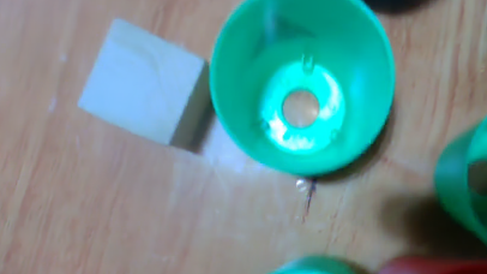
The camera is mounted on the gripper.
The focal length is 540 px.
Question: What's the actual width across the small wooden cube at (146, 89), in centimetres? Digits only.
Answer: 6.1

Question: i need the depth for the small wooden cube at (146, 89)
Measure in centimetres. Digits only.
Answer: 26.6

